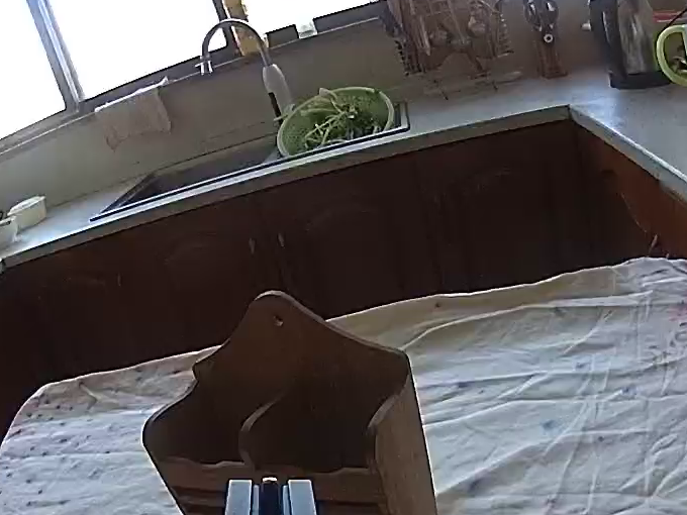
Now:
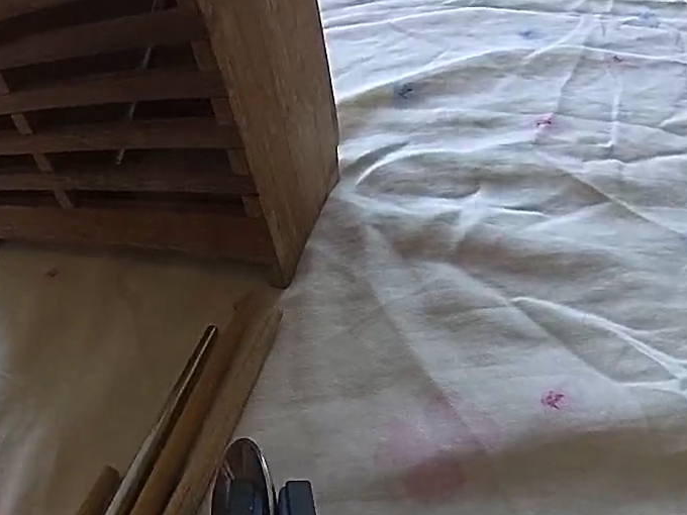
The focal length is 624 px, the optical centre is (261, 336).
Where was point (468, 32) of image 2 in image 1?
[511, 428]
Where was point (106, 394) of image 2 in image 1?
out of view
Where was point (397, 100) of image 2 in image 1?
[469, 492]
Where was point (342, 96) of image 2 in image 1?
[438, 490]
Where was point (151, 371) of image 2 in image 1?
out of view
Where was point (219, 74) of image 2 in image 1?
out of view
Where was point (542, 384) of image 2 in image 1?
out of view
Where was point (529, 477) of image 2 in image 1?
out of view
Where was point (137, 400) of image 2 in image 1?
out of view
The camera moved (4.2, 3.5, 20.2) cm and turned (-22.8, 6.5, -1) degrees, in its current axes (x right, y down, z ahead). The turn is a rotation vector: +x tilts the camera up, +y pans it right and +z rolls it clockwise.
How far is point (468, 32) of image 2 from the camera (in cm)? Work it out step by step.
Match in image 1: (511, 428)
Lens distortion: too large to triangulate
Estimated depth ~ 26.3 cm
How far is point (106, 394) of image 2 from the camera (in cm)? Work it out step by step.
Match in image 1: out of view, so can't triangulate
Estimated depth ~ 17.7 cm
